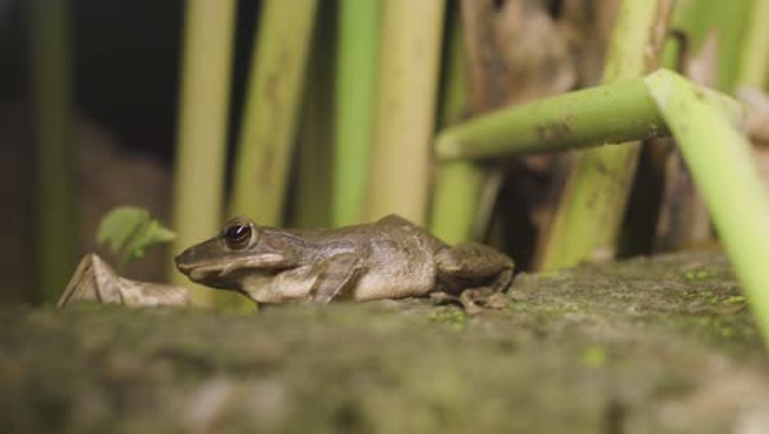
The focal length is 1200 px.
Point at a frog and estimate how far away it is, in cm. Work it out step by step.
Location: (344, 263)
Opposite edges: (176, 260), (511, 267)
Apparent size = √((511 - 176)² + (267 - 260)²) = 335 px
Physical size ≈ 5.5 cm
Depth = focal length × physical size / apparent size = 1200 × 5.5 / 335 = 19.7 cm
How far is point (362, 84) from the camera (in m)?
0.24
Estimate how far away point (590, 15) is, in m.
0.23
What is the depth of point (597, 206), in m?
0.22
